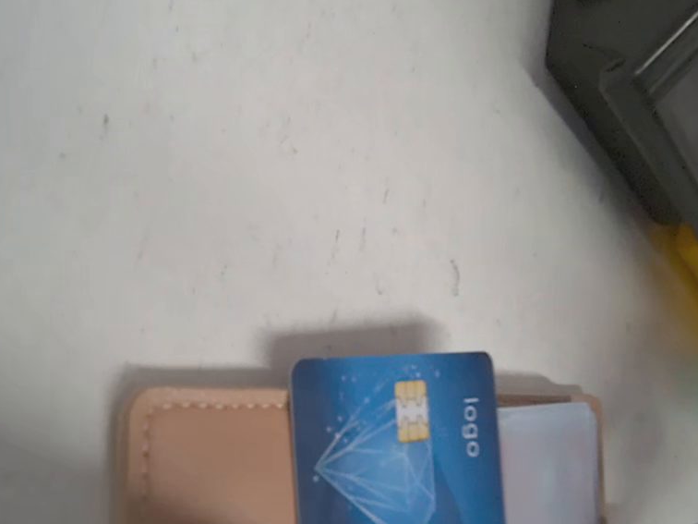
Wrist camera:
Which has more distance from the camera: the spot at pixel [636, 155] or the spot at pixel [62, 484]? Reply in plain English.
The spot at pixel [636, 155], I'd say.

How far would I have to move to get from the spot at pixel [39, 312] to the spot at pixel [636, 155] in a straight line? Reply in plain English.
I get 0.21 meters.

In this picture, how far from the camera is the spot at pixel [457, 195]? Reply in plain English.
Somewhere near 0.17 meters.

